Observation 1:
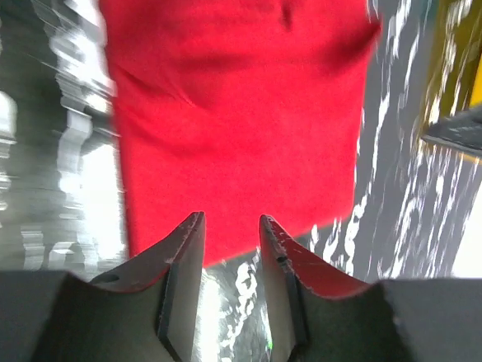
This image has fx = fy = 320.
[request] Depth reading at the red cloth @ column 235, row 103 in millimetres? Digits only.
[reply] 257
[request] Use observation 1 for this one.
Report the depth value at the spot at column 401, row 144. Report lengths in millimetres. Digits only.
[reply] 428
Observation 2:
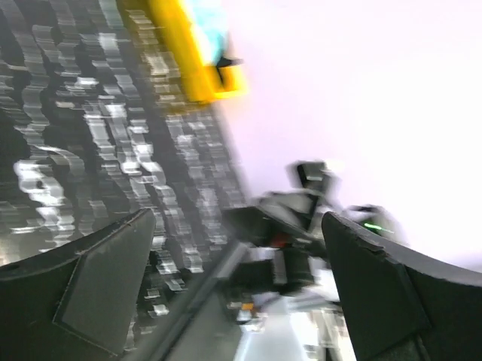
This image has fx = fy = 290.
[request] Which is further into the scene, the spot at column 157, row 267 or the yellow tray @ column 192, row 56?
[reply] yellow tray @ column 192, row 56
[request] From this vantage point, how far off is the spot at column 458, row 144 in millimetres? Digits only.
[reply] 722
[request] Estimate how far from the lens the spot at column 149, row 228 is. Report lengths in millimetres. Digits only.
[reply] 143
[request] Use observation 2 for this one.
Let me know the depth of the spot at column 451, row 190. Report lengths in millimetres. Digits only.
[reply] 745
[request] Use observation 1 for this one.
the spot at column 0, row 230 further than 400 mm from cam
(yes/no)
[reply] no
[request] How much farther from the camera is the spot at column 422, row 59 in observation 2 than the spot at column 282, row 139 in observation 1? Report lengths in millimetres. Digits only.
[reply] 408
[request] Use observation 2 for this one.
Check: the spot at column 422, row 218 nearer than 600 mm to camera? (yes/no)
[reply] no
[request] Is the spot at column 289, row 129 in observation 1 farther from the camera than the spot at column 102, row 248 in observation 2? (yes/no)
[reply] yes
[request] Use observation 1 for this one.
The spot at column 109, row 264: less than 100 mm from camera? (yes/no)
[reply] no
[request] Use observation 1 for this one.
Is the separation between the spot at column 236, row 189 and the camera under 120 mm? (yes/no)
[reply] no
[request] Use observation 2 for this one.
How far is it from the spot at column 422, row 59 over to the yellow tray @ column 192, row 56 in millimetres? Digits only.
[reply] 553
